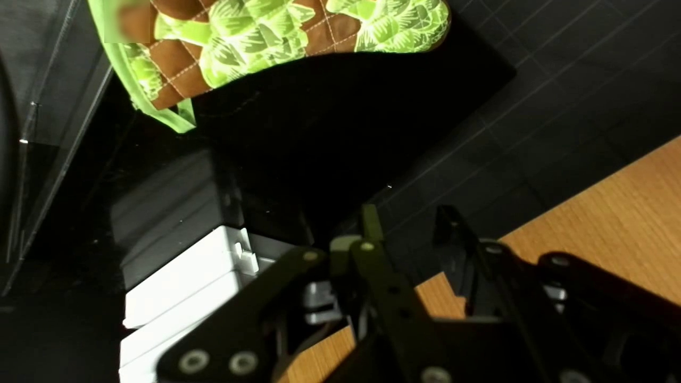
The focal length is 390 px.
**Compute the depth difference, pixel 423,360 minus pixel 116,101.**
-0.223 meters

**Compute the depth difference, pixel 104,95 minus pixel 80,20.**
-0.174 meters

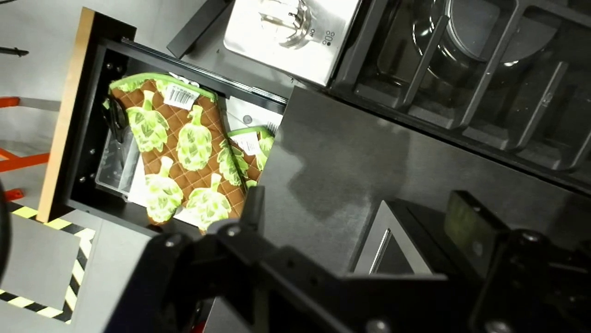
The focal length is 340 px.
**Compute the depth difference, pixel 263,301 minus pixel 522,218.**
-0.327 meters

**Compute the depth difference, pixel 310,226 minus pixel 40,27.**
-0.818 meters

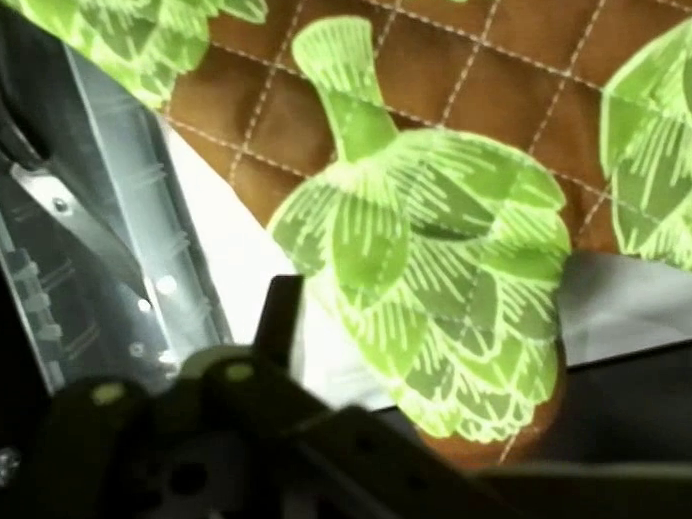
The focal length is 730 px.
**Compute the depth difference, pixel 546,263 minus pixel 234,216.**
-0.031 meters

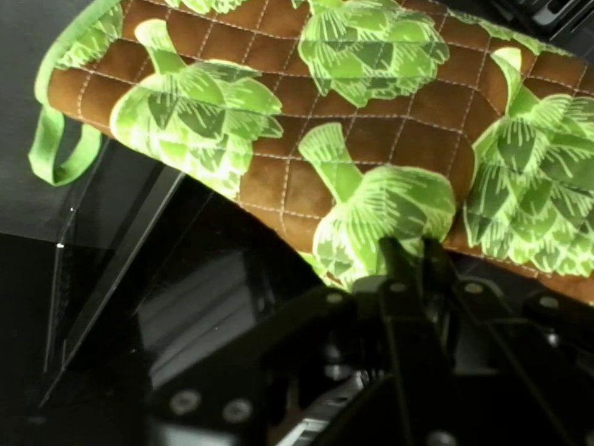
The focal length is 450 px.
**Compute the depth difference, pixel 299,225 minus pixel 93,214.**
-0.437 meters

